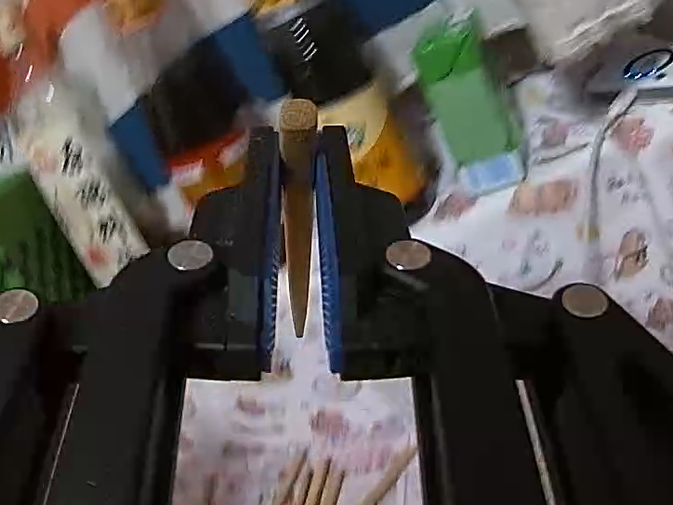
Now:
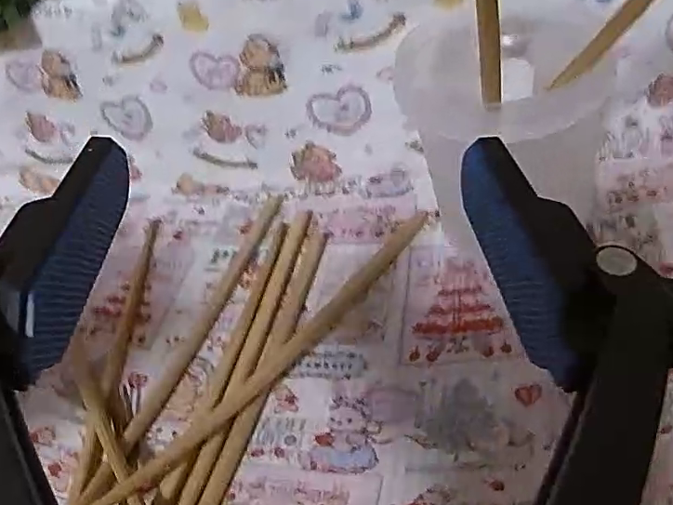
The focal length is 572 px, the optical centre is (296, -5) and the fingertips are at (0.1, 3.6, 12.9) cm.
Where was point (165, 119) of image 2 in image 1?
[206, 405]
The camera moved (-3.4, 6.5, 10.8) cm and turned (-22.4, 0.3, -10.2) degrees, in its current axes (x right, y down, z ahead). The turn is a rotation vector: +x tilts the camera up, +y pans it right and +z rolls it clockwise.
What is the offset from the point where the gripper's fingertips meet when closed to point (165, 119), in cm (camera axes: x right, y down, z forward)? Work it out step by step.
Same point in image 1: (206, 405)
Lens distortion: too large to triangulate
Depth by eye: about 33.5 cm
Right of the camera: about -7.9 cm
Down from the camera: about 7.5 cm
Offset = (right, down, depth) - fingertips = (-7.9, 7.5, 33.5) - (0.1, 3.6, 12.9) = (-8.0, 3.9, 20.6) cm
Would closing now pinch that exact spot? no
